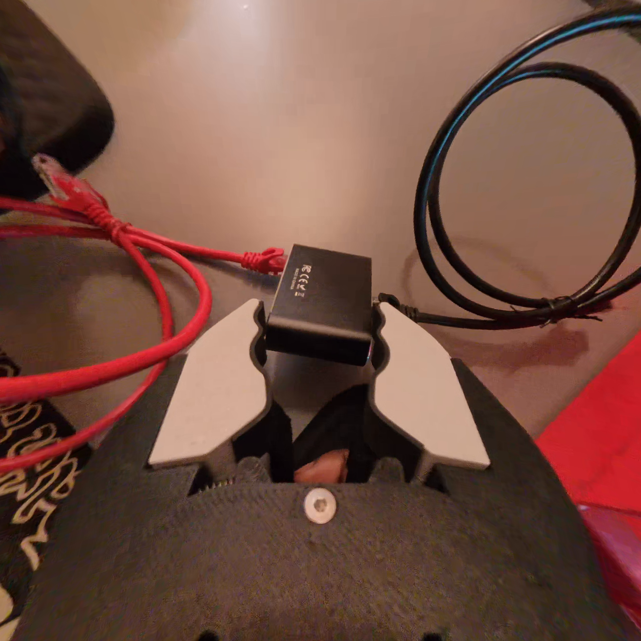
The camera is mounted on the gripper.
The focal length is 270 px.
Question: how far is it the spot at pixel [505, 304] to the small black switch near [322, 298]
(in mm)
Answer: approximately 143 mm

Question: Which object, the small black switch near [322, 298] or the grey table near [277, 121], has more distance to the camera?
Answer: the grey table

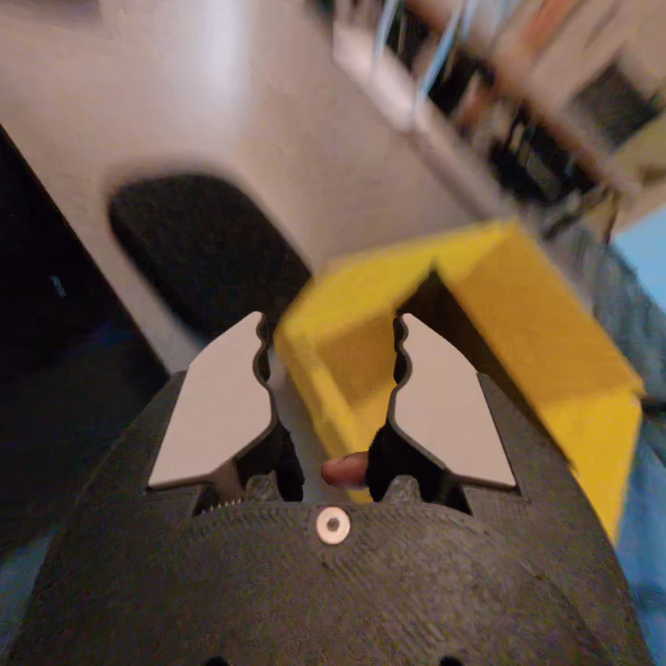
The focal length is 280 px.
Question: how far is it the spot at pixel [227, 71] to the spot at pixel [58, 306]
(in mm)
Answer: approximately 367 mm

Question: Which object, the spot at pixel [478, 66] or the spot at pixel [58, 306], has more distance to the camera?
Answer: the spot at pixel [478, 66]

